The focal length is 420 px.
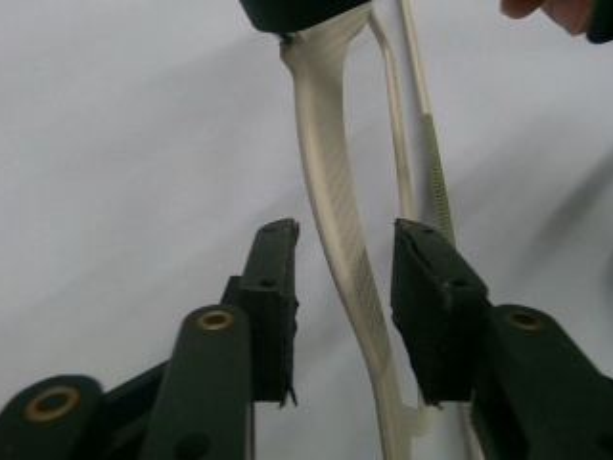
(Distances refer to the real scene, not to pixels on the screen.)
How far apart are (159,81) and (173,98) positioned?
1.4 centimetres

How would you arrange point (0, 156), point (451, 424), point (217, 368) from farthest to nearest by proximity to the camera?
point (0, 156) > point (451, 424) > point (217, 368)

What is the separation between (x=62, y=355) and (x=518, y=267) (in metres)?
0.196

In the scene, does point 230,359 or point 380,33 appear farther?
point 380,33

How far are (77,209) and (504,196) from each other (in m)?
0.204

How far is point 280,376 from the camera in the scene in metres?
0.079

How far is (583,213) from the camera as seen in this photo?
21.8 centimetres

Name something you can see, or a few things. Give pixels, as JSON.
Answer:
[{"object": "hanger", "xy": [328, 163]}]

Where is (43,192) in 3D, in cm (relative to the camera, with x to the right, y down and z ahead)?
(-11.2, -1.6, 17.5)

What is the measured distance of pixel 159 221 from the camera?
0.586 ft

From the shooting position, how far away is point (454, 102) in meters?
0.243

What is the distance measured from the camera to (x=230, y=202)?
7.42 inches

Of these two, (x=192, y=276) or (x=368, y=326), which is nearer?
(x=368, y=326)

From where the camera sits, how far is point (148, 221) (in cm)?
17.8

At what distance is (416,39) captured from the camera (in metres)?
0.265

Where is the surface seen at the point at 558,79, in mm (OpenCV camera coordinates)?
(163, -97, 269)

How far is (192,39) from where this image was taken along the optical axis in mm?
232
